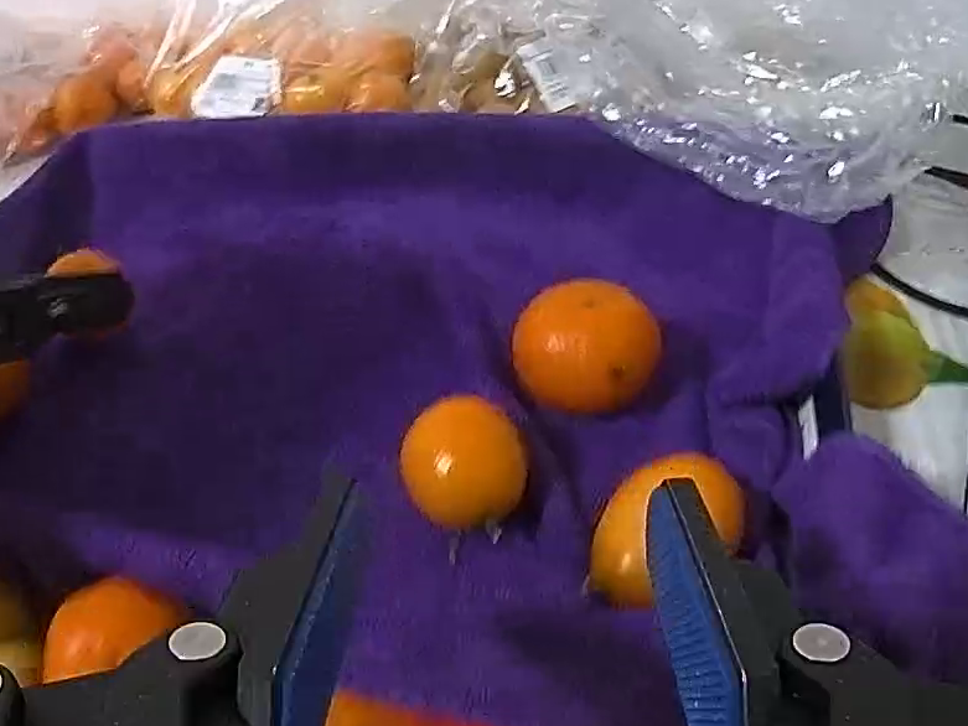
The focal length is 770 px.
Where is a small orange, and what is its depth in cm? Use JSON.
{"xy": [586, 338], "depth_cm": 20.7}
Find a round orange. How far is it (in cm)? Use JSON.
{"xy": [104, 618], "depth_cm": 14.1}
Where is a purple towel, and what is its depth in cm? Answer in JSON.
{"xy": [324, 278], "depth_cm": 28.0}
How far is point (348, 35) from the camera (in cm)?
38.1
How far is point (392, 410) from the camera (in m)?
0.23
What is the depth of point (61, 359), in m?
0.25
